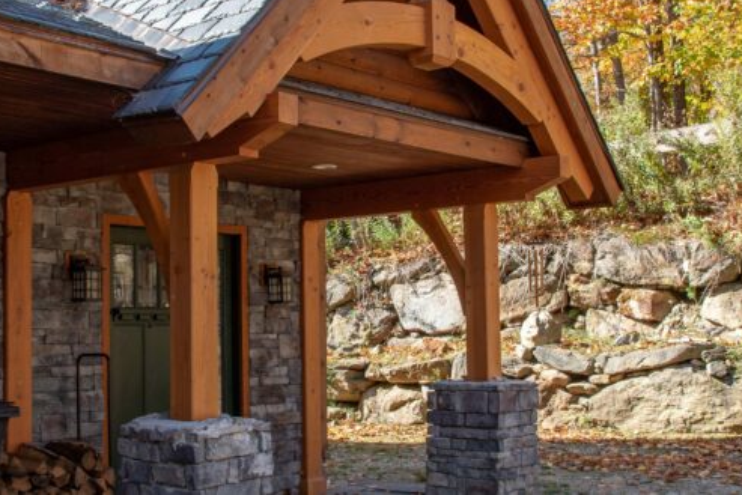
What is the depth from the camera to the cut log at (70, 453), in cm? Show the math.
Opposite edges: (48, 441), (96, 468)
True span parallel to the image plane ≈ 38.2 cm
Apparent span = sqrt((96 - 48)^2 + (468 - 441)^2) = 55 px
Focal length ≈ 1110 px
Depth = focal length * true span / apparent span = 1110 * 38.2 / 55 = 770.9 cm
